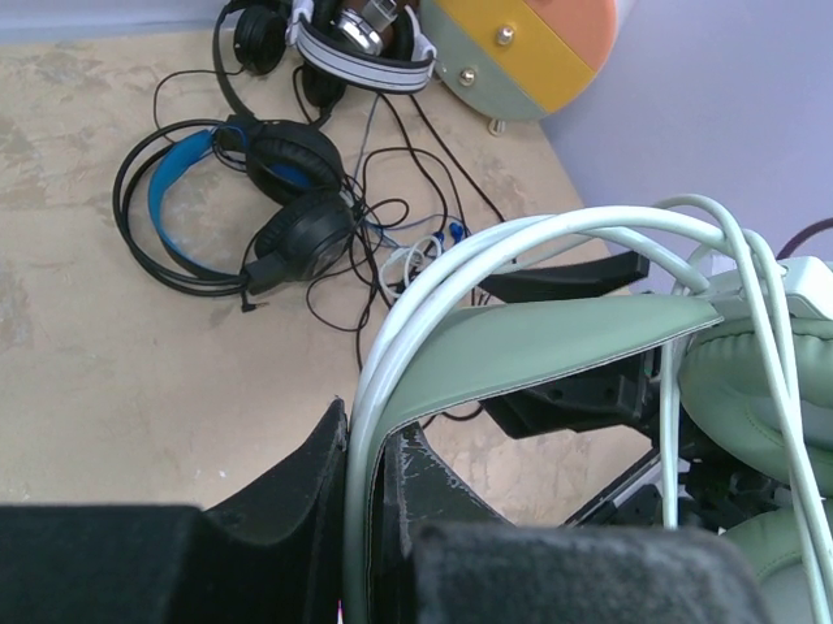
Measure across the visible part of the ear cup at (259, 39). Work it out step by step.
Physical size ≈ 5.5 cm
Edge pixels: (234, 39), (283, 39)
Apparent size = 283 − 234 = 49 px
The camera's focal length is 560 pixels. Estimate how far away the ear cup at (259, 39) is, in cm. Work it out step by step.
Distance = focal length × physical size / apparent size = 560 × 5.5 / 49 = 62.9 cm
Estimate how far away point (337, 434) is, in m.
0.113
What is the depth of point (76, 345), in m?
0.488
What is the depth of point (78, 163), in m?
0.538
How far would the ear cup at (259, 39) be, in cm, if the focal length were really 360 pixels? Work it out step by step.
Distance = focal length × physical size / apparent size = 360 × 5.5 / 49 = 40.4 cm
